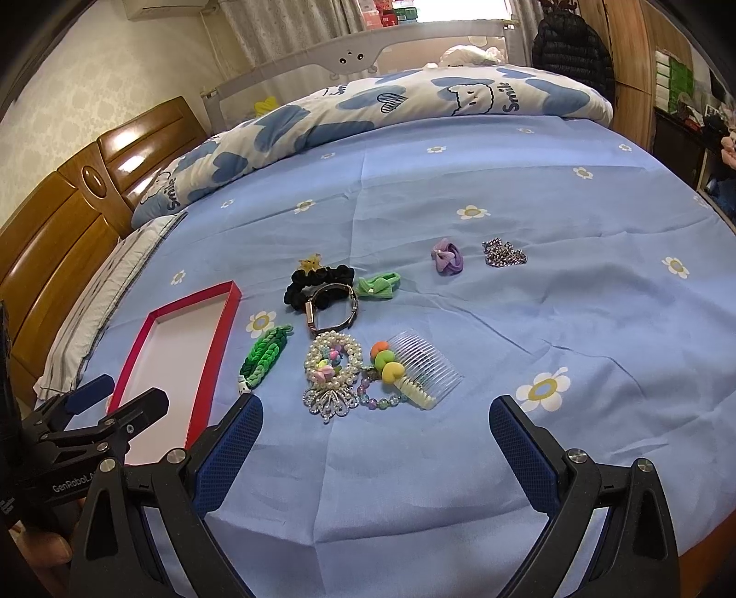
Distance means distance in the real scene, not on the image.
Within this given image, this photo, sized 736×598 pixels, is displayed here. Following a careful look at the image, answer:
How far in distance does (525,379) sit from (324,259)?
0.987ft

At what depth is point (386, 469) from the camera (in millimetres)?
189

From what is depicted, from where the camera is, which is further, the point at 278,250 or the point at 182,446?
the point at 278,250

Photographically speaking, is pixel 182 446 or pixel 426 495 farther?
pixel 182 446

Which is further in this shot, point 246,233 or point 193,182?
point 193,182

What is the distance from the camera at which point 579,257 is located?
0.905ft

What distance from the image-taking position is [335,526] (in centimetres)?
15.9

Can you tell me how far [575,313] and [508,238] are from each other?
143 mm

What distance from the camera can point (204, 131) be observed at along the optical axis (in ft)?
4.25

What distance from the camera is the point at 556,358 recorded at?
20.5 centimetres

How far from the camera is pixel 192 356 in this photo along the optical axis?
12.94 inches

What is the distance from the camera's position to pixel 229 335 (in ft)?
1.11

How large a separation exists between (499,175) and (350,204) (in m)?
0.28

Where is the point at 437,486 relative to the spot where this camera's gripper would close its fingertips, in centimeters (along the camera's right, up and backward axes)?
(4.3, -8.2, -3.8)

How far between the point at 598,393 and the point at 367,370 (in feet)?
0.66

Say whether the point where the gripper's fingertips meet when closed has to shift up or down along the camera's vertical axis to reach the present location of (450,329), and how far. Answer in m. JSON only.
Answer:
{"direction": "up", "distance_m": 0.024}

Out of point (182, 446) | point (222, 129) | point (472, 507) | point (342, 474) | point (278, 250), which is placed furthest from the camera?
point (222, 129)

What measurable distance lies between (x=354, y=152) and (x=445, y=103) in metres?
0.35

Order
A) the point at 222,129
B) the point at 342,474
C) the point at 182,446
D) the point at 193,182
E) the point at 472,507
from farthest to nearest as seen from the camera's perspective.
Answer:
the point at 222,129
the point at 193,182
the point at 182,446
the point at 342,474
the point at 472,507

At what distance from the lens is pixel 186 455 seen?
64 mm

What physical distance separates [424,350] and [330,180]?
49.6 cm

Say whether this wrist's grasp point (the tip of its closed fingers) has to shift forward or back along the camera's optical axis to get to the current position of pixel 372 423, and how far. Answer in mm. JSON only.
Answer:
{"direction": "forward", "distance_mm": 91}

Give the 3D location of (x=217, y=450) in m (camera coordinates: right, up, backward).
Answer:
(-0.049, -0.042, -0.071)

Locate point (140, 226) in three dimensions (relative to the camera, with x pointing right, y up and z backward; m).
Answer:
(-0.933, 0.355, -0.797)

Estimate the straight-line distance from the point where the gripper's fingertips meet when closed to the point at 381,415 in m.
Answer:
0.10

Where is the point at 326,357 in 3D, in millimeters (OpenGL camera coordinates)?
(-44, -39, -256)

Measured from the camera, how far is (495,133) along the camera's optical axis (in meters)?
0.60
